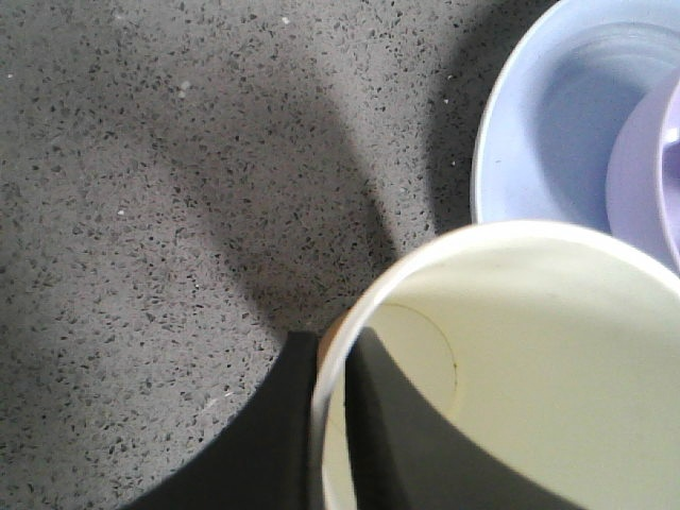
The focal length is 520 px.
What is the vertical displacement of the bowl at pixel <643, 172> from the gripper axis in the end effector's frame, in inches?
Moving 0.7 inches up aligns it.
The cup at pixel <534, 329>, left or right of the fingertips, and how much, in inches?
2.3 inches to the right, roughly.
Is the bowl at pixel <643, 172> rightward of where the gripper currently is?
yes
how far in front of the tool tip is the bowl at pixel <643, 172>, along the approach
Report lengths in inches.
Looks like 3.8 inches.
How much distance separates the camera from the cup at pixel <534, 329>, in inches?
It's roughly 5.9 inches from the lens.
